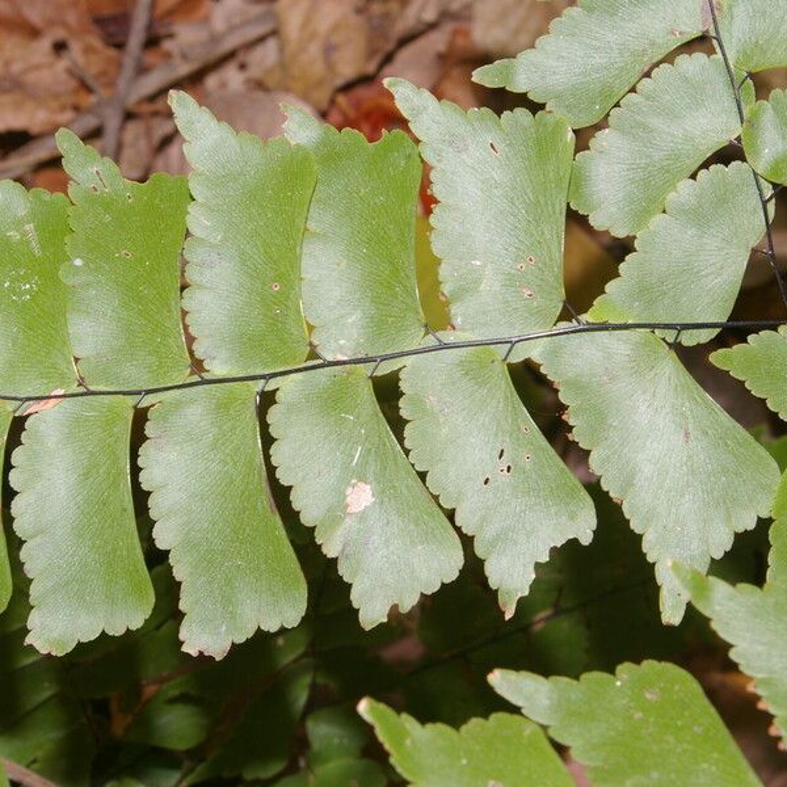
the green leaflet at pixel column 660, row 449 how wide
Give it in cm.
1.4 centimetres
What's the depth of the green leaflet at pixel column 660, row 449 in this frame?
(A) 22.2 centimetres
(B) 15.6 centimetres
B
